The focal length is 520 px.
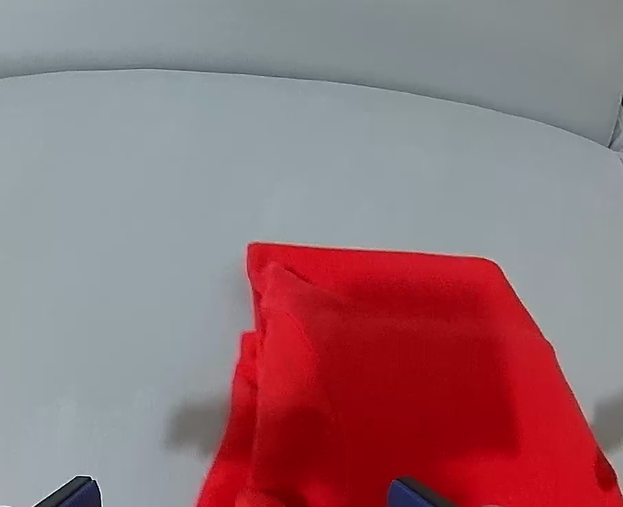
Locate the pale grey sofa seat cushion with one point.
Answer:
(118, 208)

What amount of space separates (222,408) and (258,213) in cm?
13.5

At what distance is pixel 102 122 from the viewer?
36.9 centimetres

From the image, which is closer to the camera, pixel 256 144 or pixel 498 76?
pixel 256 144

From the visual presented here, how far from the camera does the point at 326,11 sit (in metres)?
0.502

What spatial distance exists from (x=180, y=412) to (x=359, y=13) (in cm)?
44.9

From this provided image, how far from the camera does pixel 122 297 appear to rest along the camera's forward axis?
10.29 inches

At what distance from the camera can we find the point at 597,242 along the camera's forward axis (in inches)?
15.83

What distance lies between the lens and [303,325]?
0.842 ft

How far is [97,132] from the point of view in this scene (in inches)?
14.13

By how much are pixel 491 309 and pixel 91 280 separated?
233mm

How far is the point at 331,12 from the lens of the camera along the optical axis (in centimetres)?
50.4

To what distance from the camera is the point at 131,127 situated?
1.209ft

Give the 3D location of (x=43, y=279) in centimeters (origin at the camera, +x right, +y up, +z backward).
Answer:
(-14.7, -0.9, -25.9)

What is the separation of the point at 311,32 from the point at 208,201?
28.3cm

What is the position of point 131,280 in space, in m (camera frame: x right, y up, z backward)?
(-0.098, -0.013, -0.270)

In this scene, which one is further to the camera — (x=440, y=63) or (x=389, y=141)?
(x=440, y=63)

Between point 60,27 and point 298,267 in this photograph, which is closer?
point 298,267

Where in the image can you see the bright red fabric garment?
(380, 388)
